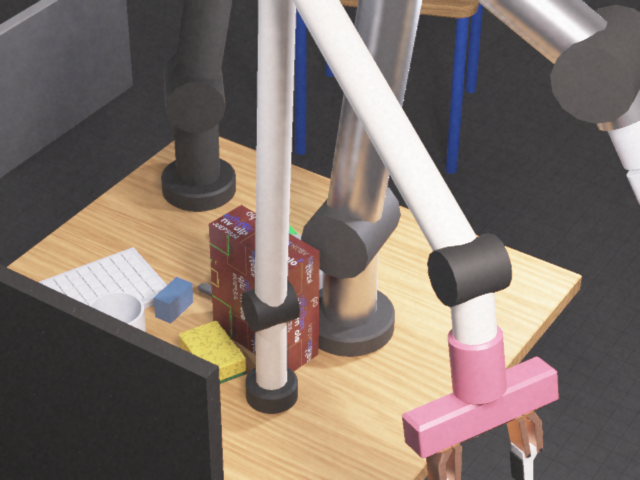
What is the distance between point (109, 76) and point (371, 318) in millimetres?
1909

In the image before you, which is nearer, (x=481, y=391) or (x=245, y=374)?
(x=481, y=391)

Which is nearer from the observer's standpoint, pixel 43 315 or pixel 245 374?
pixel 43 315

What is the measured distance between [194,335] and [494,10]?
0.673 metres

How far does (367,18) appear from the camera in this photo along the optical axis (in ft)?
6.081

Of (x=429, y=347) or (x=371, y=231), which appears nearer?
(x=371, y=231)

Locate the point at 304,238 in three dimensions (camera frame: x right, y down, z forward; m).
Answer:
(-0.021, -0.002, 2.083)

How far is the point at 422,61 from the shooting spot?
412.7 cm

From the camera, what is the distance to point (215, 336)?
7.071 feet

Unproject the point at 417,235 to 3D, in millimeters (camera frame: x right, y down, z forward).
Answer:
(155, -7, 2400)

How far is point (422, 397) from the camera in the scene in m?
2.106

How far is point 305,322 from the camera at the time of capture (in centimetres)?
211.0

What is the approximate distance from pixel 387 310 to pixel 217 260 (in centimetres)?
26.3

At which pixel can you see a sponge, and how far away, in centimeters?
(215, 349), 213.3 centimeters

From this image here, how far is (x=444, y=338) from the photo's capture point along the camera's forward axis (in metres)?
2.205

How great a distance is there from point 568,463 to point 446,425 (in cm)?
154.1

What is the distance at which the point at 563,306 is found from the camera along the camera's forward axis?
2.298m

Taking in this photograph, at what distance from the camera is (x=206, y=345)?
7.020 feet
